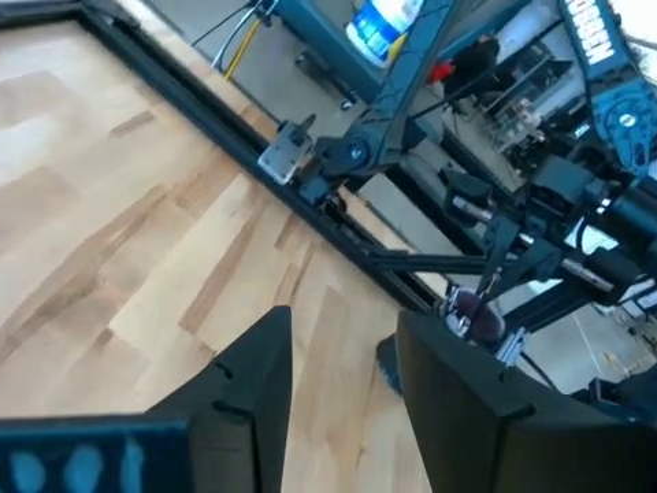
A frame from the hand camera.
How far does the camera sit from the spot at <325, 400>? Report lengths in millimetres. Roughly is fine. Answer: The distance between the lens and the spot at <325, 400> is 447 mm.
Distance of the table at <341, 370> from the lens? Report lengths in millimetres. Roughly is fine. Answer: The depth of the table at <341, 370> is 491 mm.
The spot at <390, 44> vs the spot at <524, 303>: is the first one farther from the camera? Answer: yes
Is the spot at <260, 60> or is the spot at <433, 466> the farther one from the camera? Answer: Seen from the camera, of the spot at <260, 60> and the spot at <433, 466> the further one is the spot at <260, 60>.
